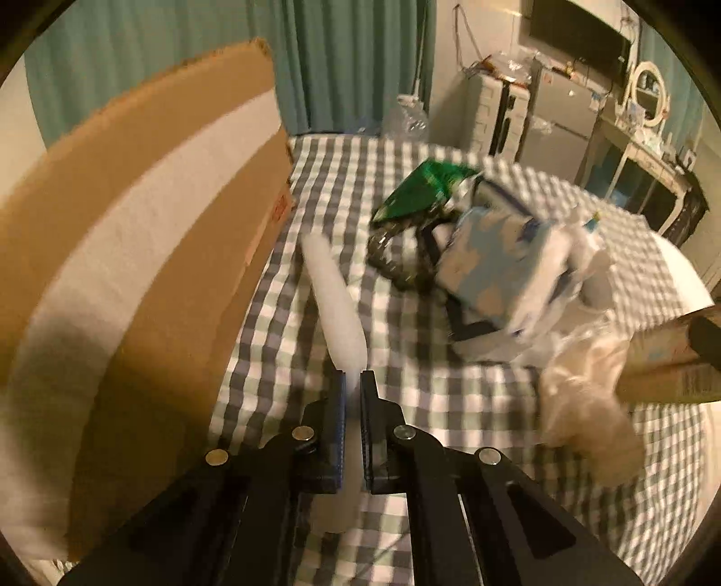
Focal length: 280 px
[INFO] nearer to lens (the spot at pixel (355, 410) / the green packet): the spot at pixel (355, 410)
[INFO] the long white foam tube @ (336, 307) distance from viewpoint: 5.6 inches
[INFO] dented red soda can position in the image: not visible
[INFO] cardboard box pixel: (158, 226)
